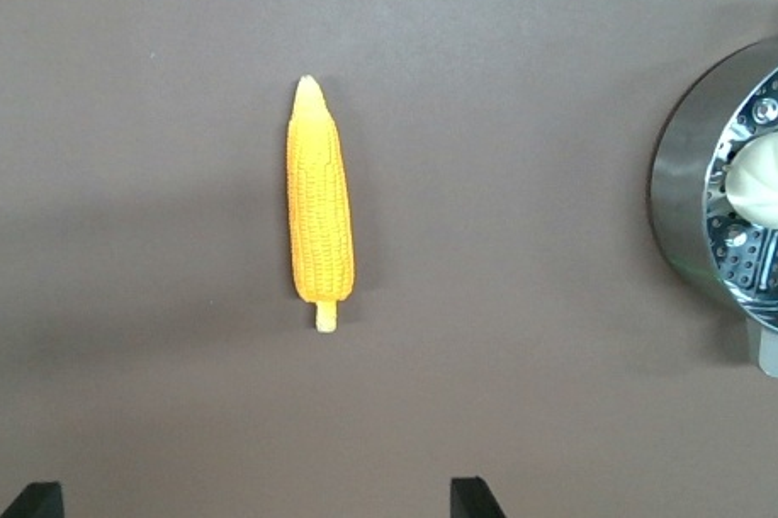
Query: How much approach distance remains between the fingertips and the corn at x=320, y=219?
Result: 35.8 centimeters
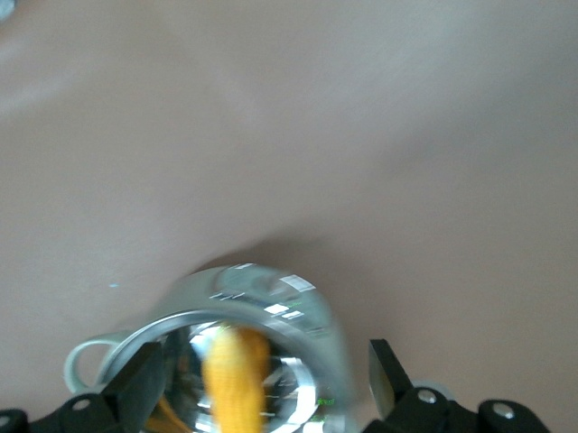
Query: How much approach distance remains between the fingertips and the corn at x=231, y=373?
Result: 12.7 centimeters
